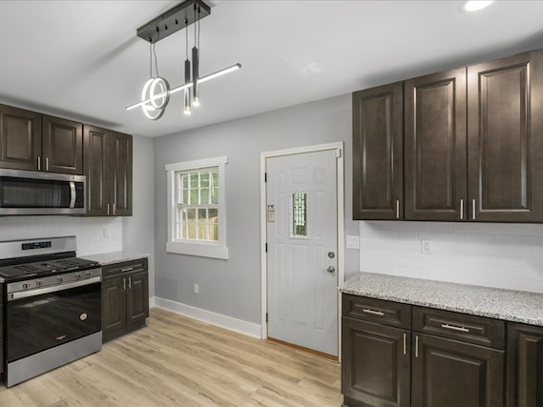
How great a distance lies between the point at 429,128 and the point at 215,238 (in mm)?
2783

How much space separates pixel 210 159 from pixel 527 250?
10.8 ft

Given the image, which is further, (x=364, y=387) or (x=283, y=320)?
(x=283, y=320)

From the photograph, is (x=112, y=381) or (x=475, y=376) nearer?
(x=475, y=376)

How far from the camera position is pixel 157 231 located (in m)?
4.55

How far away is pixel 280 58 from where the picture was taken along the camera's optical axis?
2.25 m

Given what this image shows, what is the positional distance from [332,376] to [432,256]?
1.40 m

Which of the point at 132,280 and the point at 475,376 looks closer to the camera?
the point at 475,376

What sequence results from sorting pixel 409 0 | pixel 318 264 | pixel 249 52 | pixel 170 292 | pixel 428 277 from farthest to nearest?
pixel 170 292 → pixel 318 264 → pixel 428 277 → pixel 249 52 → pixel 409 0

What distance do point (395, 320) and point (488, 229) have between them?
105 cm

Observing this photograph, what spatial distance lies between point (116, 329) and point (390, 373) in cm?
290

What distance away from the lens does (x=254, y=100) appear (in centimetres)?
310

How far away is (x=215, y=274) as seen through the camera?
3895mm

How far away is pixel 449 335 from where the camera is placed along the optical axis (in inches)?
76.9

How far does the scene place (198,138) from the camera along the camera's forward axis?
13.4 feet

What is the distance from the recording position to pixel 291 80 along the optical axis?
8.65 feet

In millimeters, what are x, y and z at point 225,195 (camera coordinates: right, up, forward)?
(-588, 98, 3797)

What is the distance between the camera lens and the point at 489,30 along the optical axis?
1.94 meters

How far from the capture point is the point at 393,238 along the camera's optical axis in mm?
2763

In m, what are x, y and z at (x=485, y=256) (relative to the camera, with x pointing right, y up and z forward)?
(1.66, -0.41, 2.40)

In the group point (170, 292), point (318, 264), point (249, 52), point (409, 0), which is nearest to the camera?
point (409, 0)

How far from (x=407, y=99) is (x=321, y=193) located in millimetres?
1159

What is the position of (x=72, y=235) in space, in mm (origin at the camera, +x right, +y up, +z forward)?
(-2441, -396, 3571)
